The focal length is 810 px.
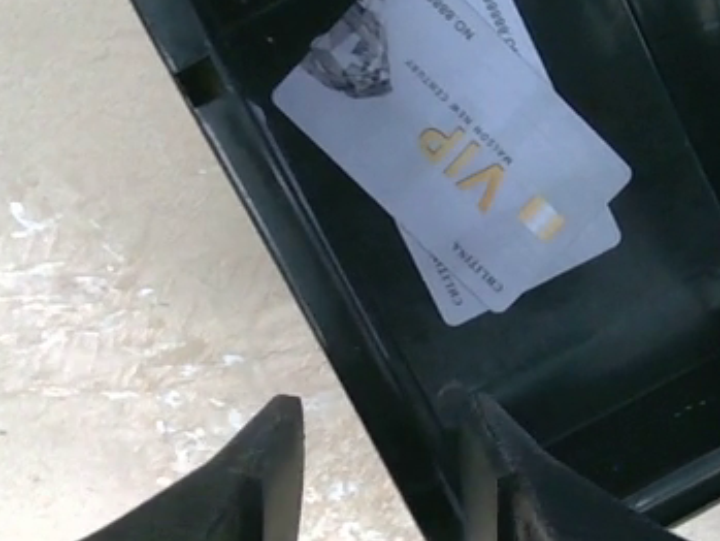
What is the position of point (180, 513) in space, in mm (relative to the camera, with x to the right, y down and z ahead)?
(-20, 27, 90)

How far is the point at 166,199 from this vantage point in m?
0.23

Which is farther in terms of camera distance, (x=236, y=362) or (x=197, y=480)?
(x=236, y=362)

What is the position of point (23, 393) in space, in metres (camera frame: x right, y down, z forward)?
(-0.095, 0.035, 0.230)

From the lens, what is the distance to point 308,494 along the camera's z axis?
9.23 inches

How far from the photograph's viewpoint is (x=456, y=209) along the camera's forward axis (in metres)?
0.23

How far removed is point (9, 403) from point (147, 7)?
134mm

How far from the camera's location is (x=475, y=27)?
222 mm

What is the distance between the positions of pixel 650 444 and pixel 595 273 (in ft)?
0.17

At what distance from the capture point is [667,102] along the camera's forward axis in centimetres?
22.6

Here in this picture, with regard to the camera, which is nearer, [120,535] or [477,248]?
[120,535]

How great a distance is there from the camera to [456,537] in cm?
15.6

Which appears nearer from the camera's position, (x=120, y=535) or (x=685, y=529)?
(x=120, y=535)

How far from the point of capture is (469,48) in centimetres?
22.2

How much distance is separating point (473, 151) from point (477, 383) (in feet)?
0.21

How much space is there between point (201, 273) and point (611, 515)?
0.16 meters

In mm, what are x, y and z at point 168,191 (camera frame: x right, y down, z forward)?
(-53, -22, 227)

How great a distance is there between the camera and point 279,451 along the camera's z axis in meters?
0.12

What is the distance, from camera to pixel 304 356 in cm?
23.1

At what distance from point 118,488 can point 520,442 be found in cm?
15.6

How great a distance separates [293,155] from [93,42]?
0.06 m
